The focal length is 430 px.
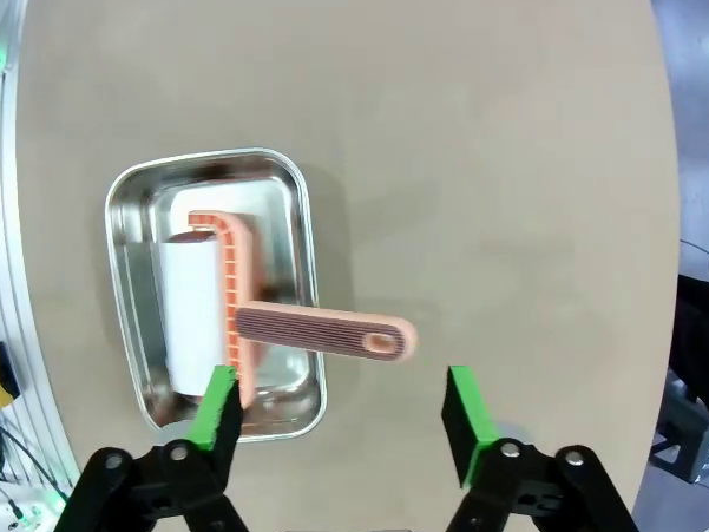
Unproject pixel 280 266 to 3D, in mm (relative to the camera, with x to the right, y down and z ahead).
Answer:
(-53, 0, 305)

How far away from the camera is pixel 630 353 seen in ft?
1.14

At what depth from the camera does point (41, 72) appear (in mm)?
265

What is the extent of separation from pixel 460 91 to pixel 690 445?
4.552 ft

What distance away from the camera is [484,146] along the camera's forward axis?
12.16 inches

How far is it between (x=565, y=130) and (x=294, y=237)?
0.24 meters

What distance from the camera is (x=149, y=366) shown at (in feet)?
0.86

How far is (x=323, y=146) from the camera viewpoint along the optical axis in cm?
29.9

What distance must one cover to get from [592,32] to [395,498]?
1.498 feet

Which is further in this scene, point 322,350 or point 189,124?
point 189,124

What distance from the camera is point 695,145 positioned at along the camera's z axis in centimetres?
116.7

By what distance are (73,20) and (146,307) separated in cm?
25.4

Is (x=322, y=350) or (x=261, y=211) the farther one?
(x=261, y=211)

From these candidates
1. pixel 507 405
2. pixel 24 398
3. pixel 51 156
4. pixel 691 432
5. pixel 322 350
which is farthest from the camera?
pixel 691 432

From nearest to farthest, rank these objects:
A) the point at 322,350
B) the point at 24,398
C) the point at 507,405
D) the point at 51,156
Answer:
the point at 322,350
the point at 51,156
the point at 507,405
the point at 24,398

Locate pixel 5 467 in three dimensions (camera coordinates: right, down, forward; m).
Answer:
(-0.544, 0.310, 0.449)

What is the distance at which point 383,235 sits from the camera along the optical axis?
1.021 feet

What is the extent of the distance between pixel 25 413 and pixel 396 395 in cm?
51.4

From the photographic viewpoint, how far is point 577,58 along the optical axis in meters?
0.30

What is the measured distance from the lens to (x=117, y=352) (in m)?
0.30

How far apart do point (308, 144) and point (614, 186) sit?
0.26 m

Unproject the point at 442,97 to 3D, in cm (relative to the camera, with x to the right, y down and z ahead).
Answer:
(6.7, -12.7, 30.1)

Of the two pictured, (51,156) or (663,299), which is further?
(663,299)
